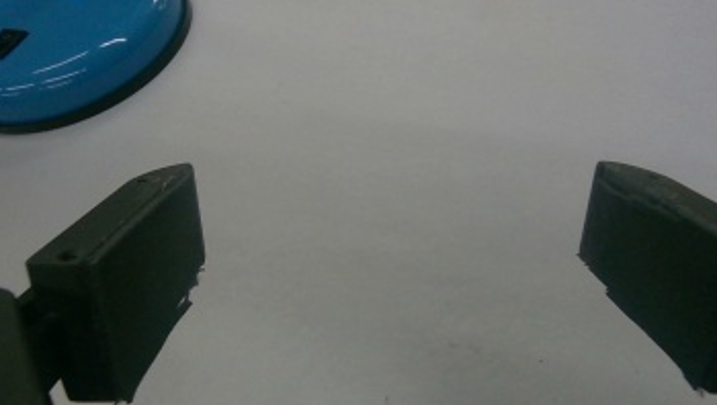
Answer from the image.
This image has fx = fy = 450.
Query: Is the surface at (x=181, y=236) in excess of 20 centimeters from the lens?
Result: Nope.
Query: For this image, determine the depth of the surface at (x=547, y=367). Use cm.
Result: 14.1 centimeters.
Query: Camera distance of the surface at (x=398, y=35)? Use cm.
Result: 23.3 centimeters.
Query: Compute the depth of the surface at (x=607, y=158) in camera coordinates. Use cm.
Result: 17.9 centimeters.
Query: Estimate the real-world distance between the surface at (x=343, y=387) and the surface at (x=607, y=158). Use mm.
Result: 136 millimeters.
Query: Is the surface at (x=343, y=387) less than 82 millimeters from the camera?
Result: Nope.
